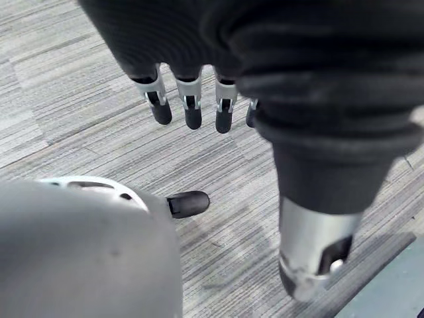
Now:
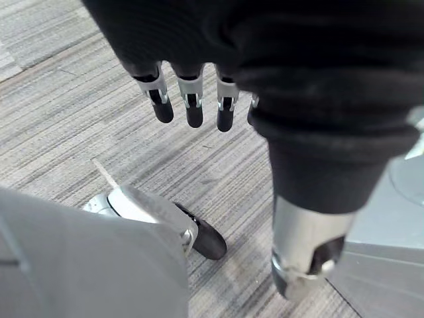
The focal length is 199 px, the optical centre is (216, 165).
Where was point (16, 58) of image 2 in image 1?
[44, 132]
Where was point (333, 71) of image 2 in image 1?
on the gripper
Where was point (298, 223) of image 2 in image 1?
on the gripper
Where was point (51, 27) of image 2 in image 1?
[82, 100]
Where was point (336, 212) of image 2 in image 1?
on the gripper
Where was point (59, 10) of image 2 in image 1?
[92, 81]
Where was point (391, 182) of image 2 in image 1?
out of view
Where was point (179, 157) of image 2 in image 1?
[184, 257]
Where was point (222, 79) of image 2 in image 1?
on the gripper
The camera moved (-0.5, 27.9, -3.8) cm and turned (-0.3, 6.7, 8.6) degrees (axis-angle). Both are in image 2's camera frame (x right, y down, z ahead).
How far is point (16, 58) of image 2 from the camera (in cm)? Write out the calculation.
In image 1: (44, 132)
Lens distortion: small
Without the rotation = (44, 132) rotated by (0.3, -6.7, -8.6) degrees = (-5, 158)
Disparity in y = 158 - 58 = 100 px
Pixels from centre = 158 - 165 = -7 px
Depth = (focal length × move down - pixels from centre × move ahead) / disparity = (199 × 27.9 - (-7) × (-3.8)) / 100 = (5552.1 - 26.6) / 100 = 5525.5 / 100 = 55.3 cm
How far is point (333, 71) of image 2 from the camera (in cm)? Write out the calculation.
In image 1: it moves with the camera, so can't triangulate
Depth ≈ 4.3 cm
